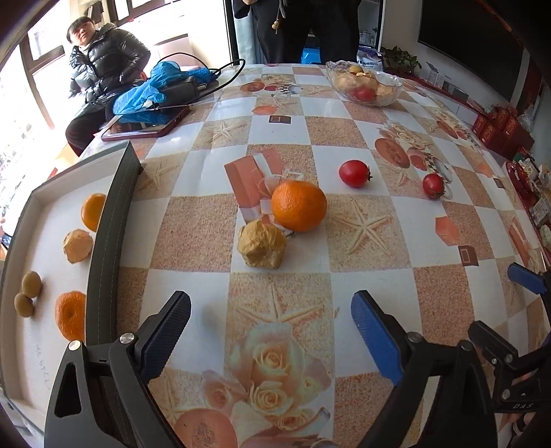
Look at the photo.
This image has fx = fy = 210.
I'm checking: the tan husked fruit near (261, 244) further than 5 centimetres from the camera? Yes.
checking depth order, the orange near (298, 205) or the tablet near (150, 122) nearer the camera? The orange.
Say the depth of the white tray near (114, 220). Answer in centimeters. 13.8 centimetres.
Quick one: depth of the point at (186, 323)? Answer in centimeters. 10.6 centimetres.
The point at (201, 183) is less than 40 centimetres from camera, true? Yes.
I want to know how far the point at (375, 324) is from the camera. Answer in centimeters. 7.9 centimetres.
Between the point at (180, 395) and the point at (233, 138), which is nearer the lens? The point at (180, 395).
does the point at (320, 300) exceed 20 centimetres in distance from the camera No.
